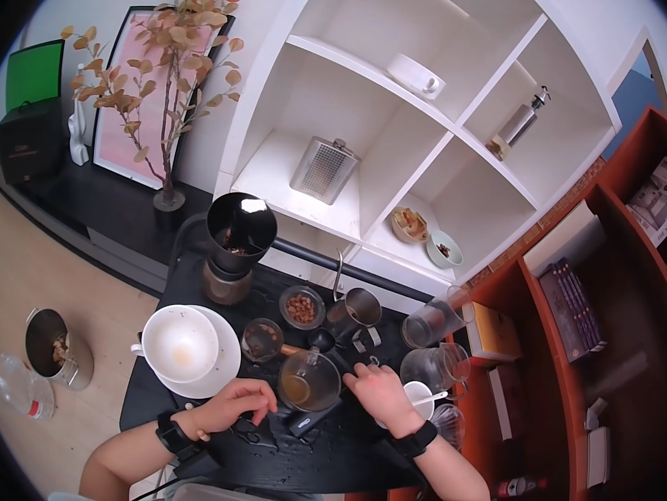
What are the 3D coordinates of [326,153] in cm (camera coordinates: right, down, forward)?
(-1.7, -22.4, 56.7)

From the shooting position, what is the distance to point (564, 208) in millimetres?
484

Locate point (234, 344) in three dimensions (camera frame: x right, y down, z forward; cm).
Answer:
(-15.3, 14.3, 35.5)

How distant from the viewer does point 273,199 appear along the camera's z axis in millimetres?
599

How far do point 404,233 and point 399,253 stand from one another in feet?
0.189

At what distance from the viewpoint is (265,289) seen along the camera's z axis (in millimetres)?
474

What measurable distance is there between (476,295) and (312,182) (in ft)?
1.992

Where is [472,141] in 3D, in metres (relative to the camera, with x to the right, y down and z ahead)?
(0.277, -0.221, 0.431)

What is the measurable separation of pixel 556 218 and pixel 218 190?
2.877ft

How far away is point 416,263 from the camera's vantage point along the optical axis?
0.699 metres

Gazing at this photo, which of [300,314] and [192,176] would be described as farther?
[192,176]

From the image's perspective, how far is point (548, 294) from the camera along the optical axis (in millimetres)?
491

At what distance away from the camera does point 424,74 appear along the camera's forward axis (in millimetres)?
354

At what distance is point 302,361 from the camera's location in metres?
0.358

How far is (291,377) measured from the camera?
0.354 meters

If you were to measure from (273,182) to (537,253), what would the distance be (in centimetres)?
72.8

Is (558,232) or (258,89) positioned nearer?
(258,89)

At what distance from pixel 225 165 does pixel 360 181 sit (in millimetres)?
477

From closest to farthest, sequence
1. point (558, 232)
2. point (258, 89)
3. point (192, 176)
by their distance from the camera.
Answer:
point (258, 89) < point (558, 232) < point (192, 176)

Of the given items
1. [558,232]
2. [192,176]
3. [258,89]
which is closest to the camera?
[258,89]

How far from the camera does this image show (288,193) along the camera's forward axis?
635 mm

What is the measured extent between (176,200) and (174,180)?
0.872ft

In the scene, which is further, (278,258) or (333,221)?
(278,258)
